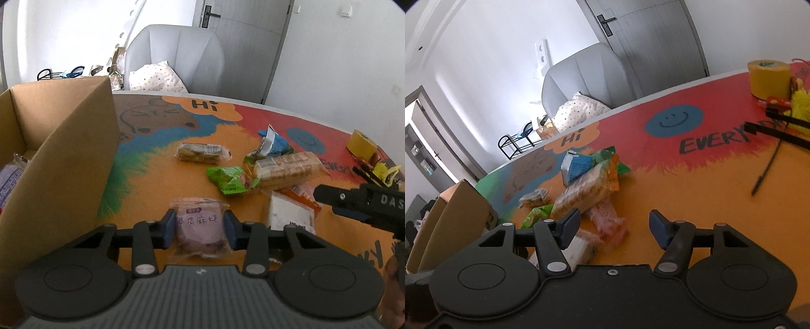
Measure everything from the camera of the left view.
Could you work out the distance between the brown bar packet at (203,152) and the green packet at (229,179)? Answer in mm. Just the number. -> 55
Give me the depth of the cardboard box at (58,162). Answer in mm. Just the number. -> 81
check: width of the brown bar packet at (203,152) < 50 millimetres? -> Yes
